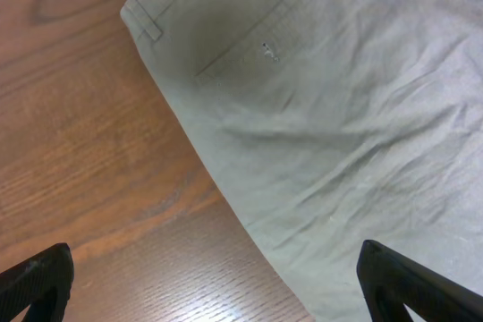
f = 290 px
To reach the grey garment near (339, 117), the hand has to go right.
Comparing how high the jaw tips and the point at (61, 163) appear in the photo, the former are lower.
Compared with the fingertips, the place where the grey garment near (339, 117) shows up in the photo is higher.
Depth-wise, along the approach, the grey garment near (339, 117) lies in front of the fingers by 17.3 centimetres.
